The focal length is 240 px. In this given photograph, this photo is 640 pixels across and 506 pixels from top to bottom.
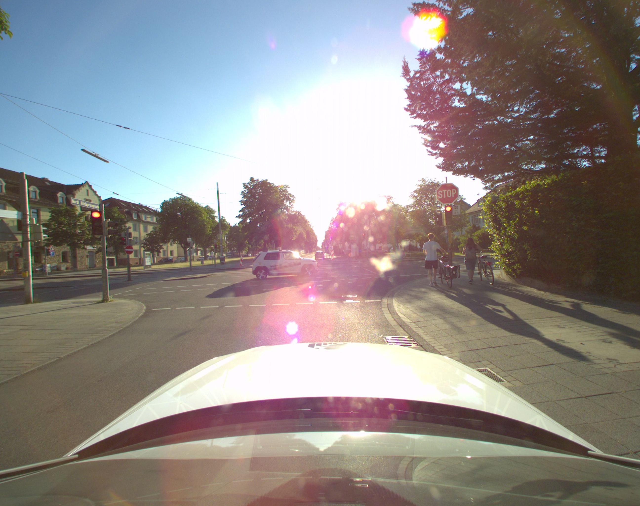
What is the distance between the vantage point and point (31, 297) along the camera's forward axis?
10.9 m

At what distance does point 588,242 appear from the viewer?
206 inches

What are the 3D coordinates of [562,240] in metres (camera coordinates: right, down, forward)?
(5.70, -0.26, 5.73)

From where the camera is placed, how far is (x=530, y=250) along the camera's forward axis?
6.72 m

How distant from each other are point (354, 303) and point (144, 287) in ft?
38.1

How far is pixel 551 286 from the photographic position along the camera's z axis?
250 inches

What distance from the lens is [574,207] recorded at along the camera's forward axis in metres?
5.30

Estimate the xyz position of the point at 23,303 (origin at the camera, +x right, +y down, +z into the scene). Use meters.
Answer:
(-11.73, 1.99, 9.32)

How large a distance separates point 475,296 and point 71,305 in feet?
40.6

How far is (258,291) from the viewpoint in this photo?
9.57m

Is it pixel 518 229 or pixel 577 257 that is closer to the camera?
pixel 577 257

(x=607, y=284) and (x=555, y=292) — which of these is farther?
(x=555, y=292)

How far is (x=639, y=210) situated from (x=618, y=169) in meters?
0.83

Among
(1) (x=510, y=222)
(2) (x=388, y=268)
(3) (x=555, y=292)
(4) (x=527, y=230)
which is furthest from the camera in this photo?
(2) (x=388, y=268)

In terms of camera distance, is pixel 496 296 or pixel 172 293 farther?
pixel 172 293

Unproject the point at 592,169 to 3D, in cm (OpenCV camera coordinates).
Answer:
(557, -167, 498)

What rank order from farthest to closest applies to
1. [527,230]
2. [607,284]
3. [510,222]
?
[510,222] → [527,230] → [607,284]

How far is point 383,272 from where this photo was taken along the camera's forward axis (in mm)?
13974

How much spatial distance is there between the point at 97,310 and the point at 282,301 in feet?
17.0

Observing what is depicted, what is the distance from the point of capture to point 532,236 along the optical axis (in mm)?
6647

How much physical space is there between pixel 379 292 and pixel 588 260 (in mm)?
5138

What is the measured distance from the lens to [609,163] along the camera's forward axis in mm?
4637

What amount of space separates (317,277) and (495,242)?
8155 millimetres
